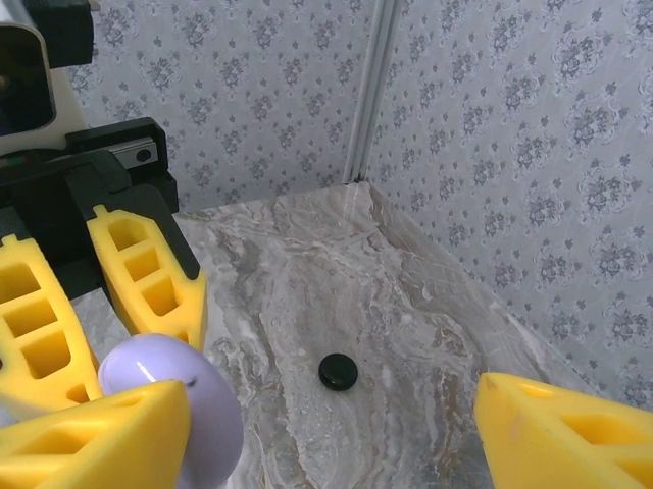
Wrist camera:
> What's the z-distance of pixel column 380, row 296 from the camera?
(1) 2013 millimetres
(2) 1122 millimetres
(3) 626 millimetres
(3) 626 millimetres
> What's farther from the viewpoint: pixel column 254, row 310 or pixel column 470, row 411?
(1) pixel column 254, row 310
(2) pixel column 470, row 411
(1) pixel column 254, row 310
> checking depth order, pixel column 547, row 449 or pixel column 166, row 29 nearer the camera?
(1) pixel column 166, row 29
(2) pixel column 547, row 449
(2) pixel column 547, row 449
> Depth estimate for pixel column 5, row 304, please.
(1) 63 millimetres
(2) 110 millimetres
(2) 110 millimetres
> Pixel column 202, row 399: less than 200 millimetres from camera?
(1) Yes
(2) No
(1) Yes
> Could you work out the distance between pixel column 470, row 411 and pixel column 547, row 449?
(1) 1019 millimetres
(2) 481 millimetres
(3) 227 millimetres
(2) 481 millimetres
